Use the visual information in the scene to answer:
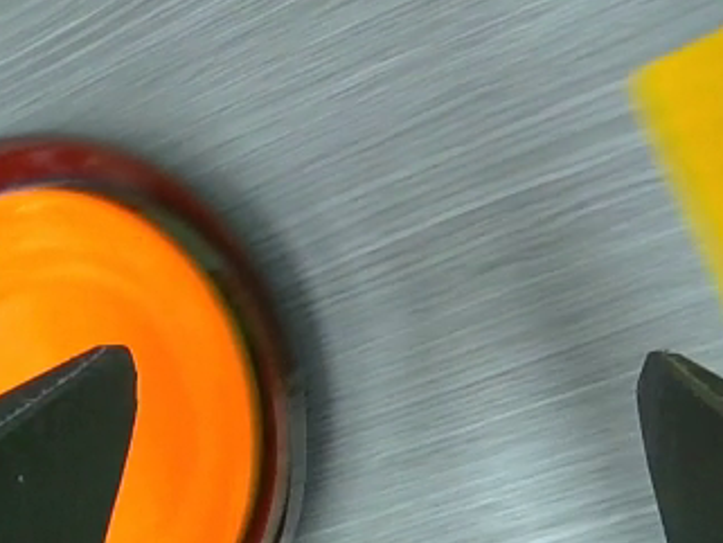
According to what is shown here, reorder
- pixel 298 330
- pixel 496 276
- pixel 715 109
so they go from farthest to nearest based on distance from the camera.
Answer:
1. pixel 298 330
2. pixel 496 276
3. pixel 715 109

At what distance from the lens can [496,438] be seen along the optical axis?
270 mm

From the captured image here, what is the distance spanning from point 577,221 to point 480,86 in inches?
2.05

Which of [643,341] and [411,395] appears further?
[411,395]

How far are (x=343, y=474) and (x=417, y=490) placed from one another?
0.083 feet

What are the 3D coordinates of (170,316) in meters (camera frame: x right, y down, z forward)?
(-0.058, 0.014, 0.273)

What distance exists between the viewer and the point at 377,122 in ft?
0.936

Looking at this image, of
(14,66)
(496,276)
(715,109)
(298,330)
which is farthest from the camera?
(14,66)

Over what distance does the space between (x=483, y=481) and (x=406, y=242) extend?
0.256 ft

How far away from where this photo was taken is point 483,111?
0.899 ft

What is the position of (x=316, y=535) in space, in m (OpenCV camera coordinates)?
(-0.014, 0.086, 0.289)

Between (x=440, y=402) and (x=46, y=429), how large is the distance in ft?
0.571

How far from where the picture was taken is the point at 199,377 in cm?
26.8

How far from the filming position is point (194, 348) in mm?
268

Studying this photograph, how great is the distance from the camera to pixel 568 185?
26.4 centimetres

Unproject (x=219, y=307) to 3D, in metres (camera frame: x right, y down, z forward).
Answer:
(-0.041, 0.011, 0.260)

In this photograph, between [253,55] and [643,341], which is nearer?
[643,341]

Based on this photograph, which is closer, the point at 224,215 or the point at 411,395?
the point at 411,395

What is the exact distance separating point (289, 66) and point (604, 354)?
5.48 inches

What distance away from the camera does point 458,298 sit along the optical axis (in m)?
0.275

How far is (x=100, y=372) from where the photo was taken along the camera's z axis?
0.449 ft

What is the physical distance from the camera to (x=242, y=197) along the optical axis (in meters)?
0.301

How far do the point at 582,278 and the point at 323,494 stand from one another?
109mm
